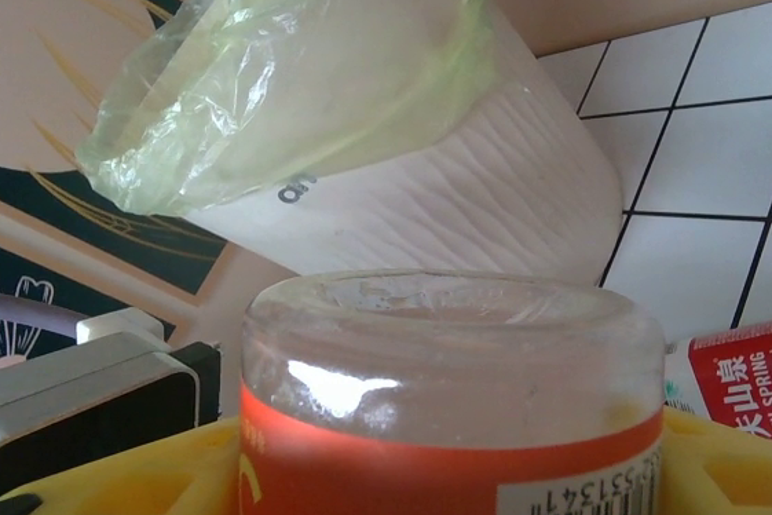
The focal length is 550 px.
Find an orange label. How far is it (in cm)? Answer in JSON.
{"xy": [325, 495], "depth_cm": 6.1}
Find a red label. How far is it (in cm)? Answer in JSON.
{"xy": [758, 377], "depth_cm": 24.2}
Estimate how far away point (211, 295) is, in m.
0.707
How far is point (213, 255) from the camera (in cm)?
70.7
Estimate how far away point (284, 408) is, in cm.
6.5
